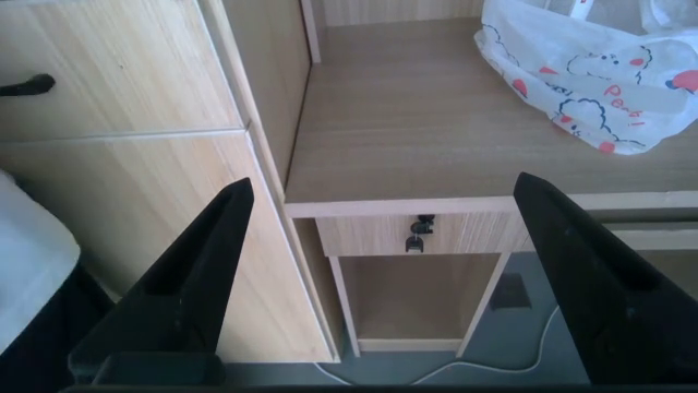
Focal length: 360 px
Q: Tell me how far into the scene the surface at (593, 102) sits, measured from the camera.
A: approximately 405 mm
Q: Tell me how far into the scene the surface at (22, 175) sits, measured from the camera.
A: approximately 393 mm
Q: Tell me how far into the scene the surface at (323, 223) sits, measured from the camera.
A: approximately 486 mm
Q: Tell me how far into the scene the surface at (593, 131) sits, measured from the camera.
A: approximately 425 mm
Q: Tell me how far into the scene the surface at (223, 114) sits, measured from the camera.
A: approximately 349 mm
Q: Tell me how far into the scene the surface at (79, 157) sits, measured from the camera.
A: approximately 373 mm
